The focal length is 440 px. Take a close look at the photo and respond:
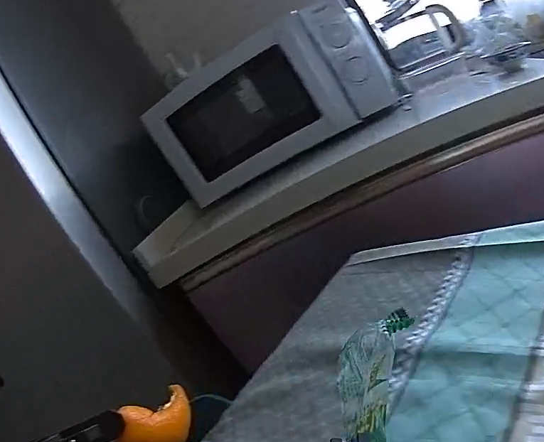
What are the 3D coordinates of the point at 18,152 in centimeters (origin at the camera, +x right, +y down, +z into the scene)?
(-41.5, -14.0, 63.2)

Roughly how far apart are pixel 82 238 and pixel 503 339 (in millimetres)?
636

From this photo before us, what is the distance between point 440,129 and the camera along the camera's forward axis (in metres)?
0.57

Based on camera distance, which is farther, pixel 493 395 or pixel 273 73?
pixel 273 73

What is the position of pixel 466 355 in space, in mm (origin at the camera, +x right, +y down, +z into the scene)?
(125, 84, 252)

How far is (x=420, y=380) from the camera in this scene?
0.26 meters

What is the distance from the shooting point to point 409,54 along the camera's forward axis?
982 millimetres

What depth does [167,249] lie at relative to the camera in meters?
0.81

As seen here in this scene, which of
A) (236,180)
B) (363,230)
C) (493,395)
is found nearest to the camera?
(493,395)

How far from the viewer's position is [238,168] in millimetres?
871

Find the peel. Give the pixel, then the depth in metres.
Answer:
(153,432), 0.268 metres

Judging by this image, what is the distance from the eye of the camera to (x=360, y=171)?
24.13 inches

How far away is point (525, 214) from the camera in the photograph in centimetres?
57.3

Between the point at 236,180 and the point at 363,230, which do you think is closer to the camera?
the point at 363,230

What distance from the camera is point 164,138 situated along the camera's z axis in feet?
2.89

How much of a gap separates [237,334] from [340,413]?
51.1 centimetres

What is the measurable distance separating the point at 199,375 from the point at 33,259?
14.60 inches

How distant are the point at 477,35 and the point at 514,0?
14.5 centimetres
